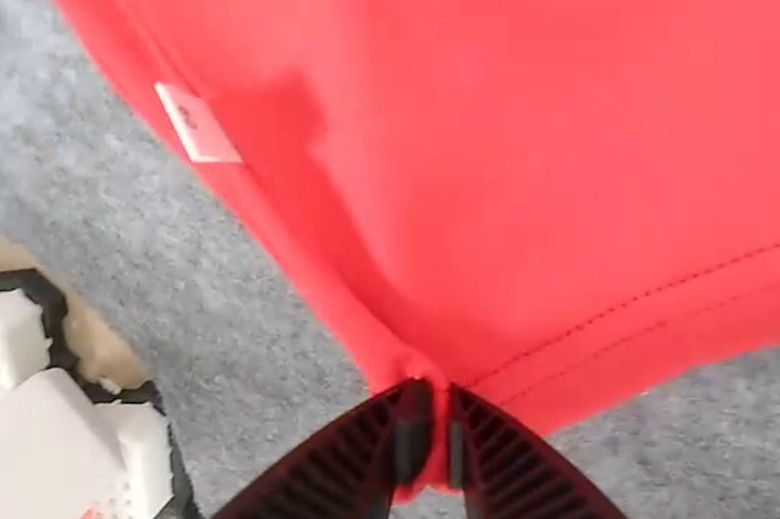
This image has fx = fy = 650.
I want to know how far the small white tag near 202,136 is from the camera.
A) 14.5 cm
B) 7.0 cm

A) 14.5 cm

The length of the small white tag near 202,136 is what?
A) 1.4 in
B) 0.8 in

B) 0.8 in

